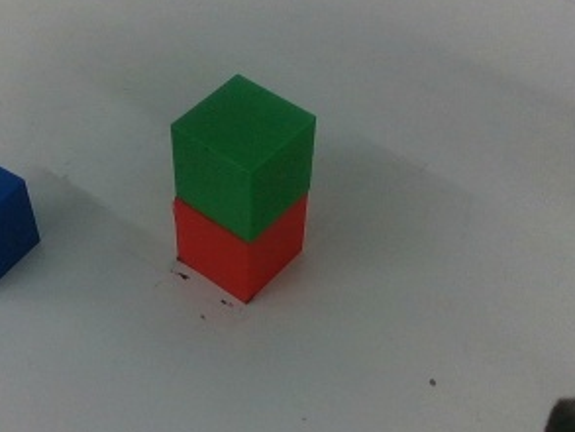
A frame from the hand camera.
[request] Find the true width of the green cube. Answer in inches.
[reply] A grasp on the green cube requires a jaw opening of about 2.9 inches.
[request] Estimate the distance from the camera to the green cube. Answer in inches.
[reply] The z-distance from the camera to the green cube is 16.0 inches.
